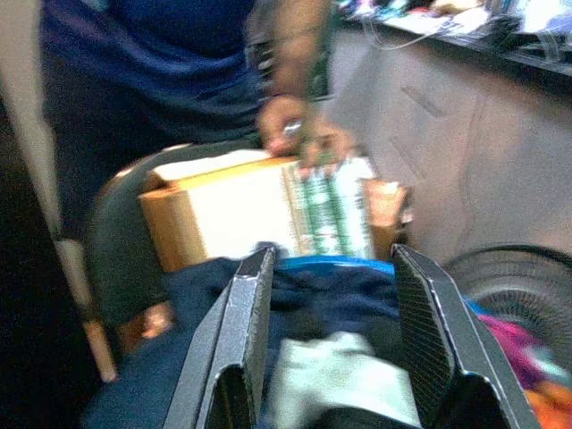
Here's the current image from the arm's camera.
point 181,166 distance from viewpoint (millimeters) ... 368
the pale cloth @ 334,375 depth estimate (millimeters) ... 211
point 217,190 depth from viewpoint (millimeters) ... 357
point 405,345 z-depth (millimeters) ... 93
